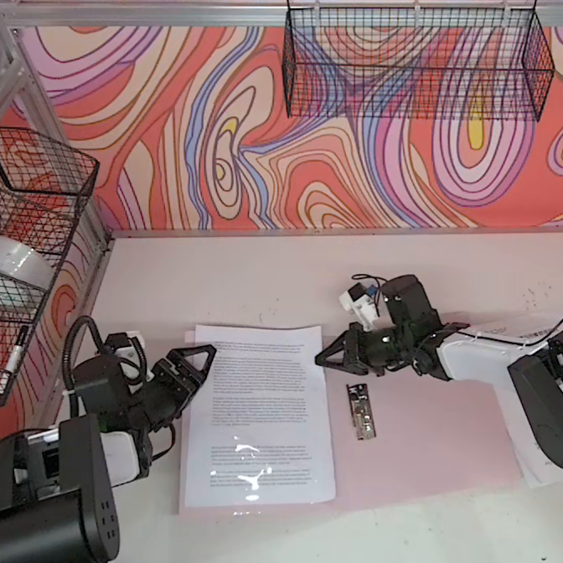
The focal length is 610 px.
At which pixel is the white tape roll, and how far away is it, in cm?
(8, 271), 74.7 cm
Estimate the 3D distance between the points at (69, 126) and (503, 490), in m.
0.938
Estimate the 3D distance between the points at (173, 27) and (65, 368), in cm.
56.3
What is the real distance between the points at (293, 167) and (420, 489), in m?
0.627
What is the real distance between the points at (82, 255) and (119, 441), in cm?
62.6
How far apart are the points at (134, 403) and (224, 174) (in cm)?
52.2
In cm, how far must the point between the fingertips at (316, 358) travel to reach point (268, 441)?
16.3
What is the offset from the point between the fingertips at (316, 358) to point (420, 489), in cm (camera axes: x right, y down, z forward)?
16.2, 18.0, -11.3
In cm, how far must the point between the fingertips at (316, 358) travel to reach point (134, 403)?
30.4
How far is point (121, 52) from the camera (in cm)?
98.5
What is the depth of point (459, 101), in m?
1.071
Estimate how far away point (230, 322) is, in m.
1.077
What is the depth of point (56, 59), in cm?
98.8
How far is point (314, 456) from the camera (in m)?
0.909
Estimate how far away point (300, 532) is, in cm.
86.6
